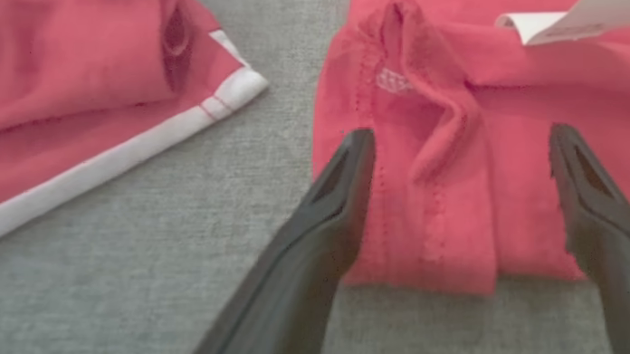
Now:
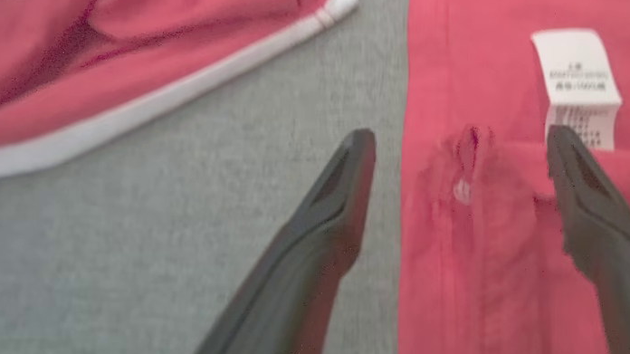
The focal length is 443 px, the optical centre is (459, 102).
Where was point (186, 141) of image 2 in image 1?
out of view
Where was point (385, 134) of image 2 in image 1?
hidden
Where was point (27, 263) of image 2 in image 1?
out of view
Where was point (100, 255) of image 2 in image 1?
out of view
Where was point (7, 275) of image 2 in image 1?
out of view
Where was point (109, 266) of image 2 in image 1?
out of view
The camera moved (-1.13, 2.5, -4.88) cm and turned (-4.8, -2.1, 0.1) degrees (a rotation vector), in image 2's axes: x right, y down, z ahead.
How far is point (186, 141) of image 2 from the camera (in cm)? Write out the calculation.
Match in image 1: out of view, so can't triangulate
Depth ~ 15.7 cm
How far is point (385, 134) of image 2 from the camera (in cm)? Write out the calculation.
Match in image 1: hidden, so can't triangulate
Depth ~ 16.0 cm
